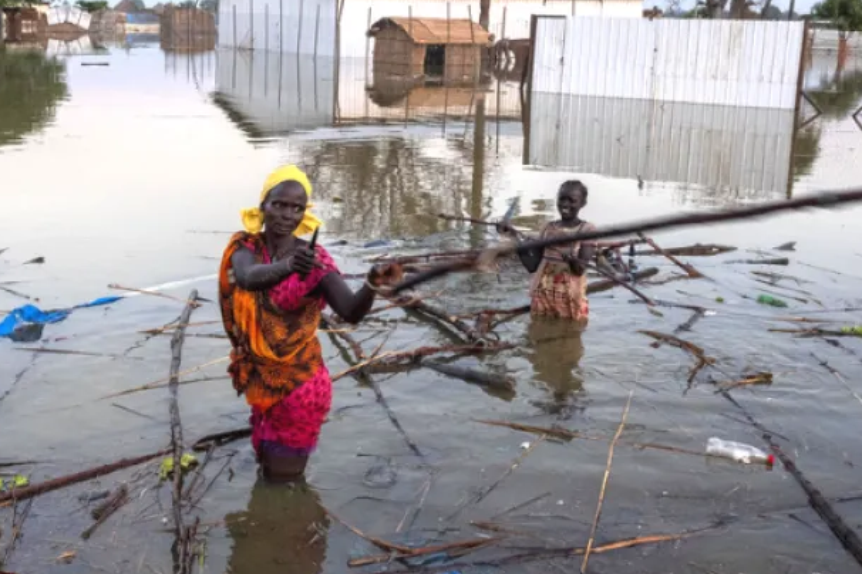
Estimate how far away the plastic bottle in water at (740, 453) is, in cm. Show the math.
Endpoints: (705, 443), (775, 461)
Real size ≈ 32.3 cm
Size in the image = √((775 - 705)² + (461 - 443)²) = 72 px
Focal length ≈ 920 px
Distance = focal length × real size / size in the image = 920 × 32.3 / 72 = 412.7 cm
